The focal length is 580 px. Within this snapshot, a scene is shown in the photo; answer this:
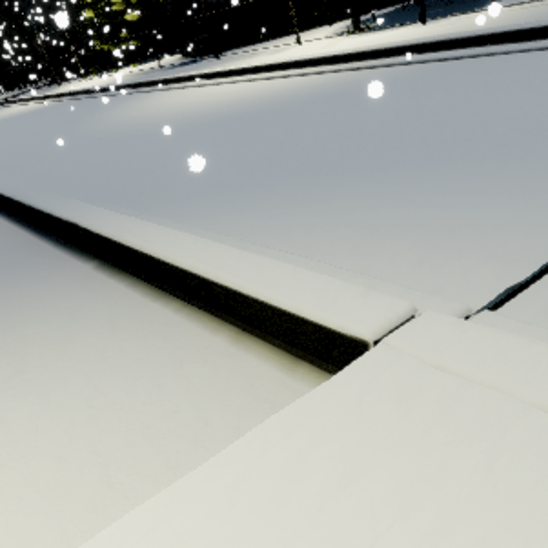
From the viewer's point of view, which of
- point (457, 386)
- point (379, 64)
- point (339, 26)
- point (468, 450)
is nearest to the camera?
point (468, 450)

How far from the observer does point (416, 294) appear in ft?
11.4

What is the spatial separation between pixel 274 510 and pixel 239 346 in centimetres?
214

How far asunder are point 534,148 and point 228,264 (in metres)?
3.16

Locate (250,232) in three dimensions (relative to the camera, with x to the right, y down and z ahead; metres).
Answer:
(-0.21, -0.34, 5.46)

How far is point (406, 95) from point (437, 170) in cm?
384

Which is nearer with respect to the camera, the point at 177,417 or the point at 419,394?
the point at 419,394

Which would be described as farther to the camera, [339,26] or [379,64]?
[339,26]

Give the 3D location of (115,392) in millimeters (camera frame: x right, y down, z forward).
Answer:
(-1070, 820, 3906)

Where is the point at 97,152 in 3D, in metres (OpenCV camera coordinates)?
(-3.51, -2.31, 12.39)

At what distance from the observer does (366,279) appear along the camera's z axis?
3.80 m

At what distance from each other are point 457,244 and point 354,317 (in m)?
1.47

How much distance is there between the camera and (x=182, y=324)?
181 inches

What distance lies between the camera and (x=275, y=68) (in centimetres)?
1550

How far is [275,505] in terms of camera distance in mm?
1949

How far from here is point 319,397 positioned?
2.45 m

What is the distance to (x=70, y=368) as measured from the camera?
4.41 meters

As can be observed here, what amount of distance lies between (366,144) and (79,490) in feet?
17.5

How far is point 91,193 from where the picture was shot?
8.90 m

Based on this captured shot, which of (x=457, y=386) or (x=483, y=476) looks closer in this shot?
(x=483, y=476)

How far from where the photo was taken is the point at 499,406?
2.09m

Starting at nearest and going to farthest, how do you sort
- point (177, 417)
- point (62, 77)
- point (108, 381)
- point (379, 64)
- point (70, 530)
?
point (70, 530), point (177, 417), point (108, 381), point (379, 64), point (62, 77)

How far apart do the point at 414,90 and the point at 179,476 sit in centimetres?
781
